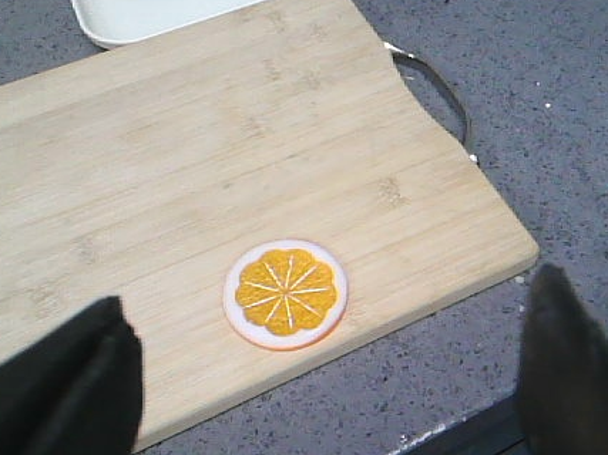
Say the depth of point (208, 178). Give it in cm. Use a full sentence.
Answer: The depth of point (208, 178) is 37.5 cm.
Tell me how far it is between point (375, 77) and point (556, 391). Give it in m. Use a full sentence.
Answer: The distance separating point (375, 77) and point (556, 391) is roughly 0.329 m.
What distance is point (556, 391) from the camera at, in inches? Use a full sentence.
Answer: In this image, the depth of point (556, 391) is roughly 3.8 in.
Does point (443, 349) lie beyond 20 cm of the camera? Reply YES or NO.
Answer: YES
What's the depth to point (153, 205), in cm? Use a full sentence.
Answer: From the viewpoint of this photo, point (153, 205) is 36.8 cm away.
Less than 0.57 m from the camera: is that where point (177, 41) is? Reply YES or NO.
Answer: YES
